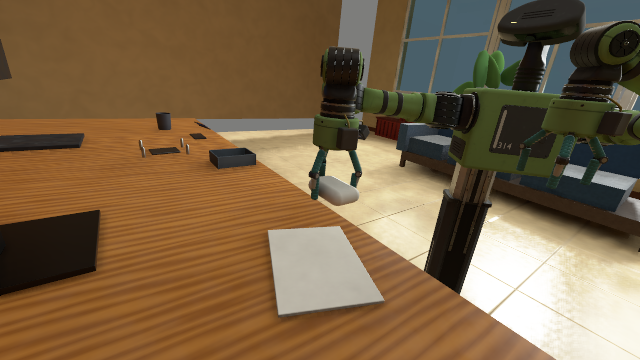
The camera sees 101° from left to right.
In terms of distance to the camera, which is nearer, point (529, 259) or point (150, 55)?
point (529, 259)

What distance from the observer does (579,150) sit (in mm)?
3403

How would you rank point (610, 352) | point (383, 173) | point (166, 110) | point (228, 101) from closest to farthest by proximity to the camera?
point (610, 352) → point (383, 173) → point (166, 110) → point (228, 101)

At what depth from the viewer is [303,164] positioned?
4.26 meters

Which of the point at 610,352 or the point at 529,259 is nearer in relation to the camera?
the point at 610,352

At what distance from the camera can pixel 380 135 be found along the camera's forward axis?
287.18 inches

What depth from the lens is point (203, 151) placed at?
56.59 inches

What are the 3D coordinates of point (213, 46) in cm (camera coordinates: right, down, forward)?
(-283.0, -354.7, 710.7)

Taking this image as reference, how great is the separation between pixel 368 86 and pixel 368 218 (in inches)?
242.06

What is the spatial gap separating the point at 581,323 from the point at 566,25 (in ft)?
6.24

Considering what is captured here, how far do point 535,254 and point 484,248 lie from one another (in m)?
0.43

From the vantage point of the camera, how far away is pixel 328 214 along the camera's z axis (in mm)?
871

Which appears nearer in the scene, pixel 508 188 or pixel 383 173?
pixel 508 188

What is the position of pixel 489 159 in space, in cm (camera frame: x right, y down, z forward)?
(49.1, -5.9, 77.4)

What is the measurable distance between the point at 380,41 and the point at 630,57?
311.15 inches

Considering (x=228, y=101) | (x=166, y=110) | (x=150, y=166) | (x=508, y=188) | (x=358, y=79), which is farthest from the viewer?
(x=228, y=101)

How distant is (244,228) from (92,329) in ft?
1.21

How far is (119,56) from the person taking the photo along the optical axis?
6.08 m

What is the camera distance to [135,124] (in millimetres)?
1951

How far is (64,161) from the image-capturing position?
1.12 m

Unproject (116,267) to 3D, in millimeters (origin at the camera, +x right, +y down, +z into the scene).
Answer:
(-429, 184, 563)

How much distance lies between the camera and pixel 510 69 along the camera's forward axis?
12.065 feet

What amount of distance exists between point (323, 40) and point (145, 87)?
552.6cm
